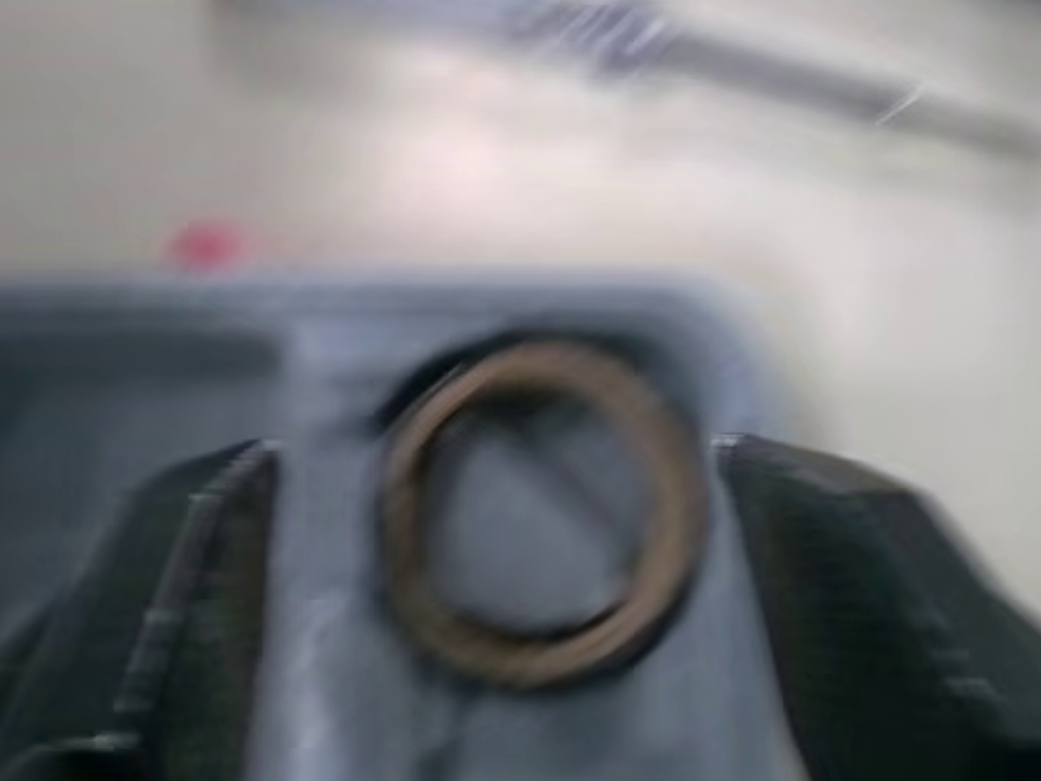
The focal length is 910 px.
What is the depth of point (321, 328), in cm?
12.1
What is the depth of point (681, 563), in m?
0.114
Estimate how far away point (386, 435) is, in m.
0.119
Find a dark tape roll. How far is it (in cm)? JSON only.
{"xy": [496, 656], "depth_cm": 11.3}
